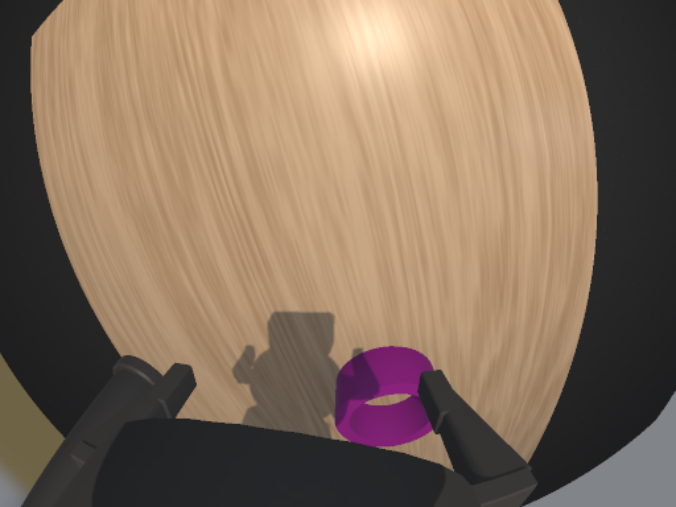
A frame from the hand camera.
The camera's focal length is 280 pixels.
(1) Which of the two, the surface at <559, 355> or the surface at <581, 390>, is further from the camera?
a: the surface at <559, 355> b: the surface at <581, 390>
Solution: b: the surface at <581, 390>
(2) How far into the scene is the surface at <277, 155>, counting from the camera?
a: 26.9 cm b: 18.7 cm
Solution: b: 18.7 cm
(3) Could you check if the surface at <510, 390> is closer to the camera than 10 cm?
a: Yes b: No
Solution: b: No
(4) In terms of distance to the camera, which is greater: the surface at <255, 174> or the surface at <324, 330>?
a: the surface at <255, 174> b: the surface at <324, 330>
Solution: b: the surface at <324, 330>
